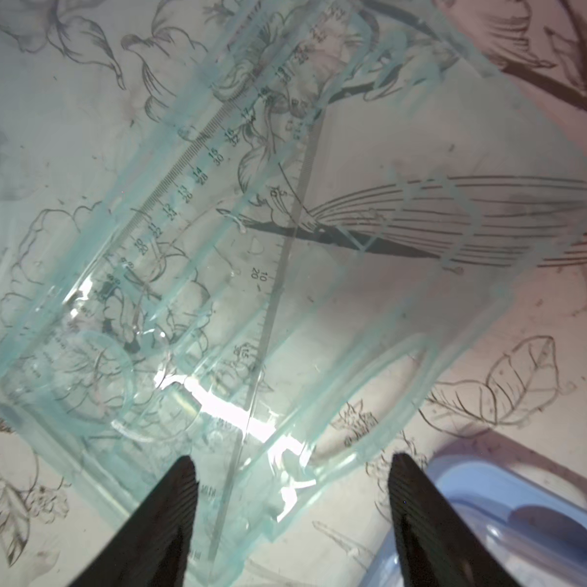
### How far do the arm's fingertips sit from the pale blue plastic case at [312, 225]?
About 9.3 cm

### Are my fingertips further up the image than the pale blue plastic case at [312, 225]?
No

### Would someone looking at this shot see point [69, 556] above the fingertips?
No

